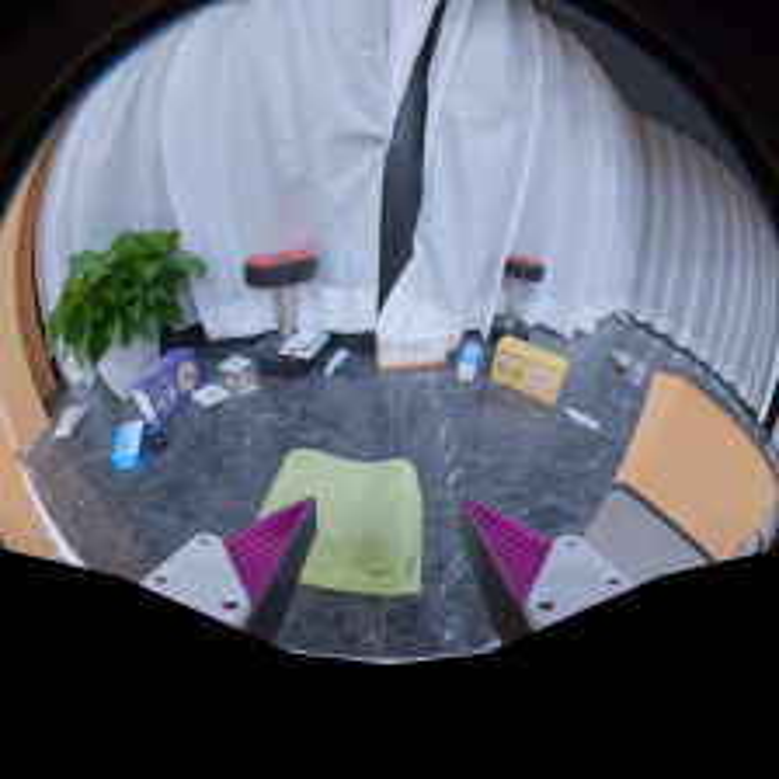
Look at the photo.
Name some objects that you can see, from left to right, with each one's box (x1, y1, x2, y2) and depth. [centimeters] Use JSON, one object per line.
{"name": "purple box", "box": [132, 348, 198, 428], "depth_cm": 51.2}
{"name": "white card", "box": [191, 383, 230, 407], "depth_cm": 58.7}
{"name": "white card", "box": [219, 355, 250, 372], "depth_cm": 70.2}
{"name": "black red stool", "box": [243, 250, 316, 379], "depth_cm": 53.5}
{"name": "green towel", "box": [261, 449, 424, 595], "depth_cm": 37.1}
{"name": "white orange box", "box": [376, 330, 449, 372], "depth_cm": 71.6}
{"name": "blue box", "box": [456, 344, 483, 383], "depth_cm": 70.9}
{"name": "black red stool", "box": [487, 254, 546, 344], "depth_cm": 74.3}
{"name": "yellow cardboard box", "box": [490, 337, 570, 407], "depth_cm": 64.3}

